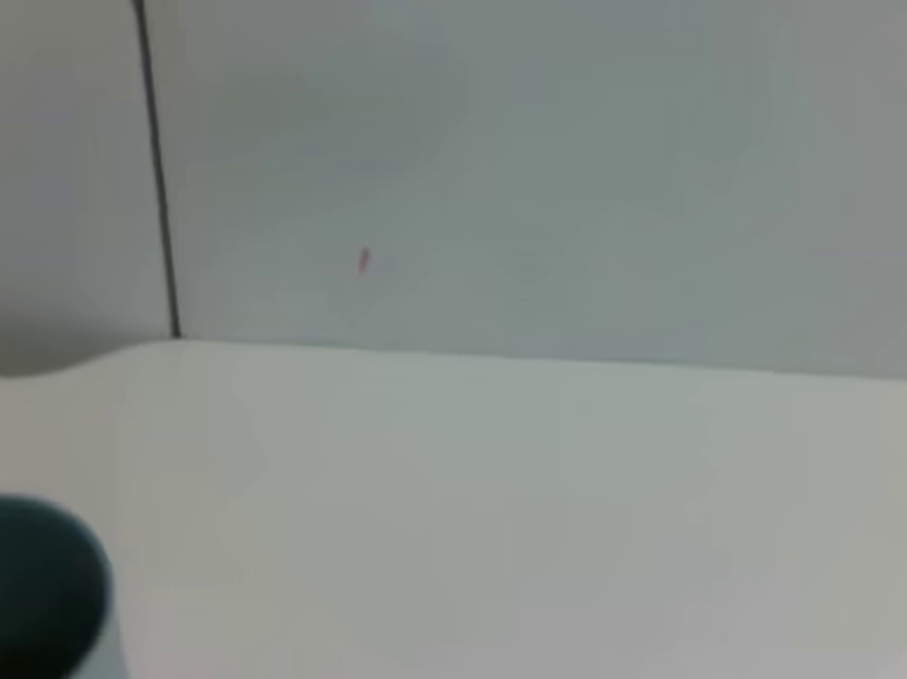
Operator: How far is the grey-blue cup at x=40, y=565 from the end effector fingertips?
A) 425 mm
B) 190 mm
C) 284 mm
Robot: C
